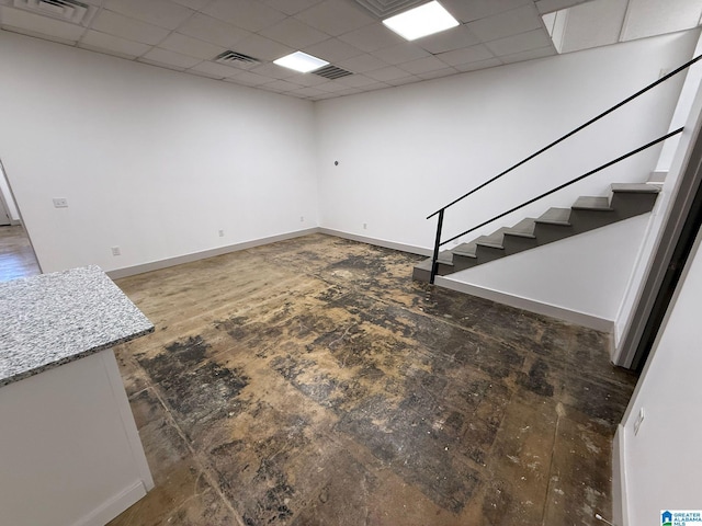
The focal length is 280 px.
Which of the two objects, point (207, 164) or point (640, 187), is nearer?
point (640, 187)

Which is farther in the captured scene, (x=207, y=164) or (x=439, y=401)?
(x=207, y=164)

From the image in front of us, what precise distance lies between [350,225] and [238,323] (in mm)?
3947

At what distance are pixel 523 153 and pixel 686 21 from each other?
5.61ft

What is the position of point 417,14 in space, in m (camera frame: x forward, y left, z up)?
(2.64, -0.62, 2.31)

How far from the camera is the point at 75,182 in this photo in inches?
148

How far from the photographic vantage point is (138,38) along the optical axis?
3.15 metres

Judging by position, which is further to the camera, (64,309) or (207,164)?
(207,164)

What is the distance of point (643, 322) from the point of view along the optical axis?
225 cm

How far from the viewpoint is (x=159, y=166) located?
175 inches

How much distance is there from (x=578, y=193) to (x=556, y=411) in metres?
2.97

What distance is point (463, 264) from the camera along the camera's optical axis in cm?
378

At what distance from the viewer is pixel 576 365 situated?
247 cm

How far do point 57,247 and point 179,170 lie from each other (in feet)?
6.27

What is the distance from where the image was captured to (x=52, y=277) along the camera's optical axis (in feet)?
5.68

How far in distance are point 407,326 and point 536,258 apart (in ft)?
5.45

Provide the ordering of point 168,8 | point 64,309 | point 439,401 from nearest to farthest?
point 64,309 → point 439,401 → point 168,8

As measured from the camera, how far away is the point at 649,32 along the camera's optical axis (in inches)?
117

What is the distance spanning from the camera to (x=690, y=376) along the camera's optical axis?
42.8 inches

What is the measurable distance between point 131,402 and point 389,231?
4794 millimetres

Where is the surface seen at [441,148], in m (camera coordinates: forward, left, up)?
(4.78, -1.53, 1.93)

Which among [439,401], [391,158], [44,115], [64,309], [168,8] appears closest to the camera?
[64,309]

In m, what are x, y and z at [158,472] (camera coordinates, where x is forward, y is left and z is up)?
(1.60, 1.09, -1.18)
